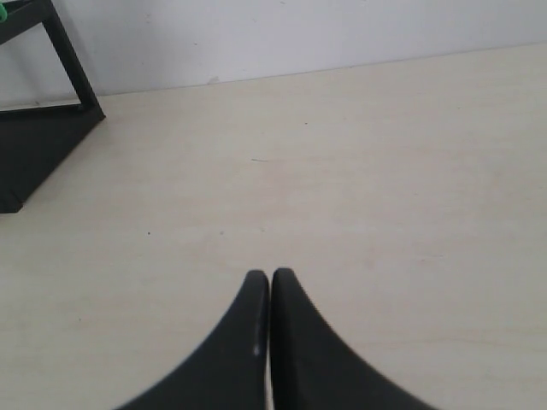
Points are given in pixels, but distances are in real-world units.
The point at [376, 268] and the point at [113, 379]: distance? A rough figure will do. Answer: Somewhere around 21cm.
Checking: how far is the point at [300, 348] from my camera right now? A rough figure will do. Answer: That's 8cm.
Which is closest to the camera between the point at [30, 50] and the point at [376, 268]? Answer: That would be the point at [376, 268].
